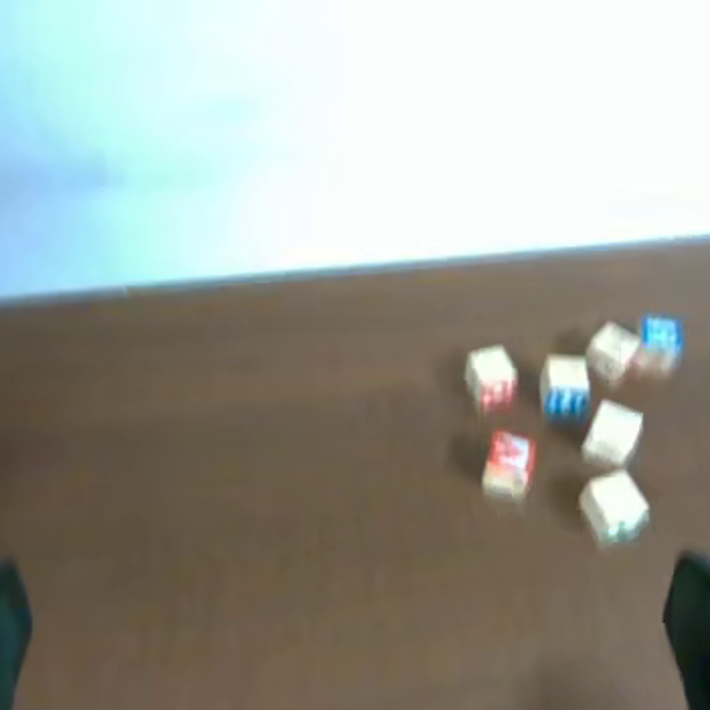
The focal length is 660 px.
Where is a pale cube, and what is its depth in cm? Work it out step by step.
Pixel: (613, 504)
Edges: (588, 521), (642, 494)
Size in the image = sqrt((642 - 588)^2 + (521 - 494)^2) = 60 px
Physical size ≈ 4.1 cm
Depth = focal length * physical size / size in the image = 660 * 4.1 / 60 = 45.1 cm
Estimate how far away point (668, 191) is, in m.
0.60
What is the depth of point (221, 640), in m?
0.42
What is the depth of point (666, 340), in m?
0.53
